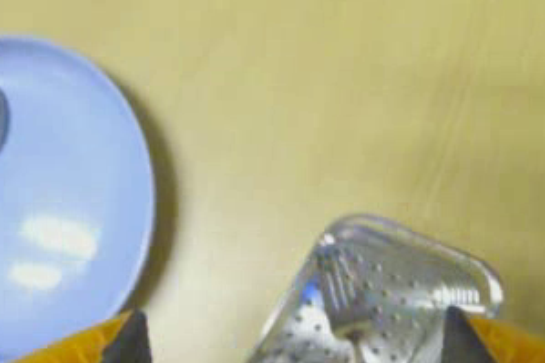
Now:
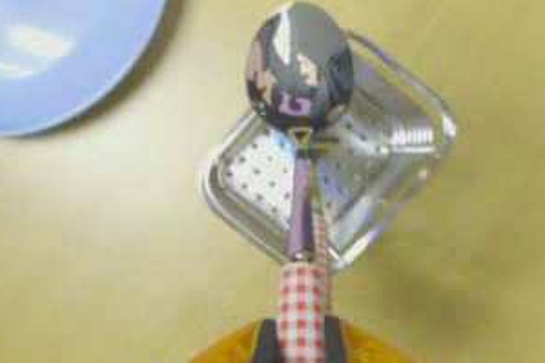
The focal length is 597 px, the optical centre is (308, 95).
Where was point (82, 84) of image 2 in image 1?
[95, 303]
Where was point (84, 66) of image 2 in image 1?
[86, 289]
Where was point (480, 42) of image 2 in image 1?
[505, 166]
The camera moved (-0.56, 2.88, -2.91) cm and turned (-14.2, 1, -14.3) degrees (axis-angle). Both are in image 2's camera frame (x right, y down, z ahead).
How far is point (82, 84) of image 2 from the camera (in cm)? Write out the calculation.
In image 1: (95, 303)
Lens distortion: too large to triangulate
Depth ~ 32.9 cm
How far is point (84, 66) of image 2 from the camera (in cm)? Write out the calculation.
In image 1: (86, 289)
Lens distortion: too large to triangulate
Depth ~ 33.7 cm
